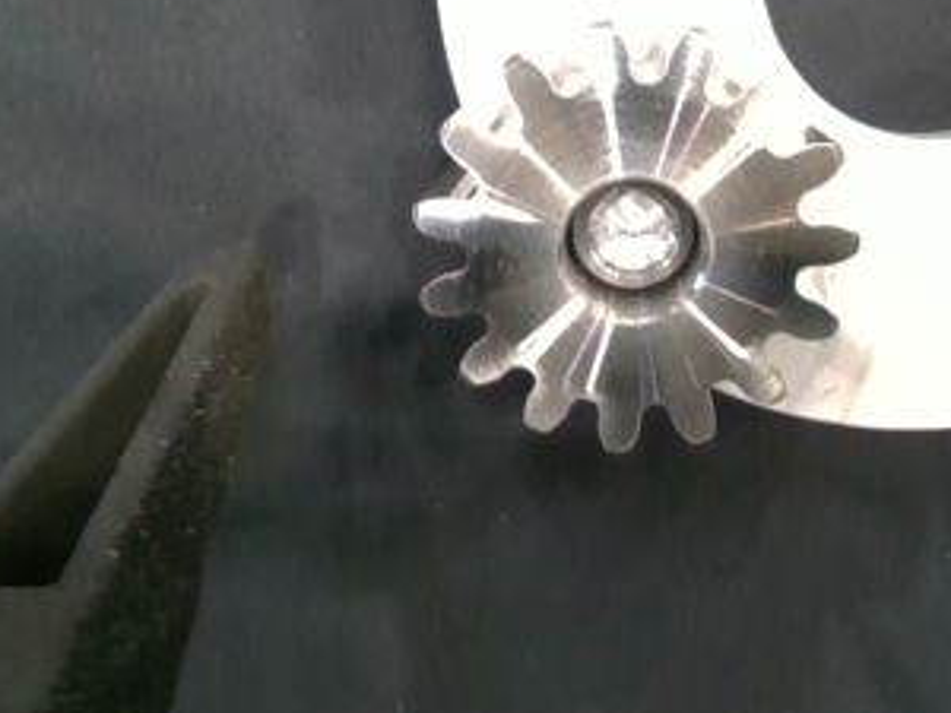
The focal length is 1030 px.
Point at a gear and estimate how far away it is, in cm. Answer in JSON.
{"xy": [622, 201], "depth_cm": 11.0}
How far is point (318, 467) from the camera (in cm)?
16.8
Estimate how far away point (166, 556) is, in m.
0.090
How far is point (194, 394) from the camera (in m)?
0.098
